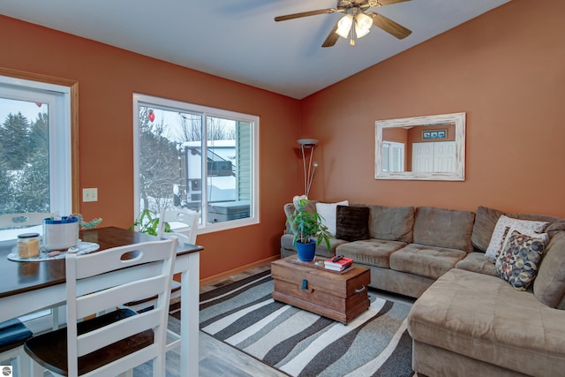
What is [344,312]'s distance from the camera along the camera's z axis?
108 inches

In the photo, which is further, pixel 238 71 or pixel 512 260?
pixel 238 71

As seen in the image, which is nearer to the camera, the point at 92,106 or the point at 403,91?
the point at 92,106

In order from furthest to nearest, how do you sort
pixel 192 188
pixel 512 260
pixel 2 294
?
1. pixel 192 188
2. pixel 512 260
3. pixel 2 294

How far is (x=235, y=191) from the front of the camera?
4371 millimetres

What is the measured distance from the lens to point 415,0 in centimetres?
296

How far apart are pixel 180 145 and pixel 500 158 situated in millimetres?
3462

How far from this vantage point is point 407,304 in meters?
3.26

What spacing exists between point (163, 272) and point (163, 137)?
7.60 ft

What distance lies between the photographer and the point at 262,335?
2.62 metres

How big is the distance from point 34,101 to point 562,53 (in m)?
4.70

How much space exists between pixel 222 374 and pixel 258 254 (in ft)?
8.06

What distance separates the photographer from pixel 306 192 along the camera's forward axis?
522cm

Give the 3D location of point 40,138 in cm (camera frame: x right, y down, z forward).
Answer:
(-193, -40, 266)

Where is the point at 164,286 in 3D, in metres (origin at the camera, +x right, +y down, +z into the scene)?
(-0.52, 0.44, 1.49)

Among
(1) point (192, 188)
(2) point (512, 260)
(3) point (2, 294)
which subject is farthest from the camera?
(1) point (192, 188)

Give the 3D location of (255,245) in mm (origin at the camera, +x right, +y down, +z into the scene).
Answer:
(-365, 777, 4527)

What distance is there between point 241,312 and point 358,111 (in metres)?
3.02

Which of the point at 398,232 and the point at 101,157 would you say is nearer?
the point at 101,157

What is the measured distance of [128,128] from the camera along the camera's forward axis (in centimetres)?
313

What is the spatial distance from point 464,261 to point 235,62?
9.97ft

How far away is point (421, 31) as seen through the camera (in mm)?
3734

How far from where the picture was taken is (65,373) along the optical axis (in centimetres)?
126
